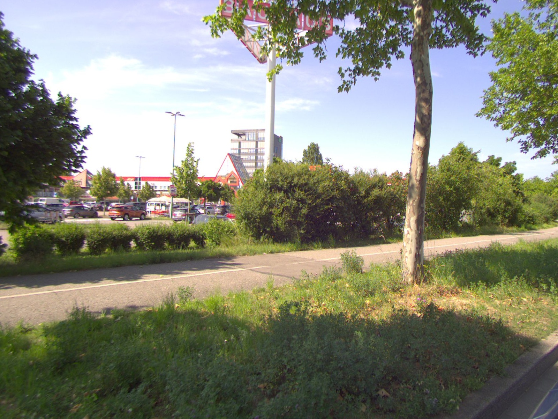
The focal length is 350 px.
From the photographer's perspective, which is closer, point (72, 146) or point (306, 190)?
point (72, 146)

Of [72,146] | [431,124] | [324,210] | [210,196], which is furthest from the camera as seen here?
[210,196]

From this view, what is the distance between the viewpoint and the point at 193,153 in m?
18.7

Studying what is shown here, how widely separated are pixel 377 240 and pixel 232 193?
6727 millimetres

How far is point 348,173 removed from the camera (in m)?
15.8

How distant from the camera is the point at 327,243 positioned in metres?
13.3

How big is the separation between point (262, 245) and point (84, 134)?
5.77m

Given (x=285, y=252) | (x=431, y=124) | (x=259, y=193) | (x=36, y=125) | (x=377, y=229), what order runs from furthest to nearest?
(x=377, y=229), (x=259, y=193), (x=285, y=252), (x=36, y=125), (x=431, y=124)

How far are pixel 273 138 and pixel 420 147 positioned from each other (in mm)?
31281

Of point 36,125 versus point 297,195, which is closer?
point 36,125

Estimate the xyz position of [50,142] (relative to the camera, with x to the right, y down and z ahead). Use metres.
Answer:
(-5.39, -1.52, 8.42)

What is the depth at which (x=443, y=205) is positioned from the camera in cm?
2125

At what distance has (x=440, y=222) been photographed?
71.0 feet

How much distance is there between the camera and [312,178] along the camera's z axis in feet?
43.7

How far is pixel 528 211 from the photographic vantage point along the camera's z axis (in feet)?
108

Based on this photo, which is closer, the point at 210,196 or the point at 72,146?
the point at 72,146

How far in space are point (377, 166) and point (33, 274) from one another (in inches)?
536

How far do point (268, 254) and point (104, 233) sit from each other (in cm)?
685

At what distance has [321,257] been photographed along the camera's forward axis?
32.6ft

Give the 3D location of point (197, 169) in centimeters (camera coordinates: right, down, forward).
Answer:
(-436, -207, 1876)

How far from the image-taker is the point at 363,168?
1678cm

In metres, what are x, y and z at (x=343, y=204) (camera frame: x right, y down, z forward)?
(2.64, -0.20, 13.96)

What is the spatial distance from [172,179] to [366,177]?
9.80 metres
